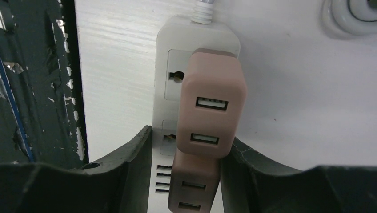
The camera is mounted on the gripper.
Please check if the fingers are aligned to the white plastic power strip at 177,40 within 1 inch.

No.

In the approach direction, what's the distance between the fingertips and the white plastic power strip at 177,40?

1.6 centimeters.

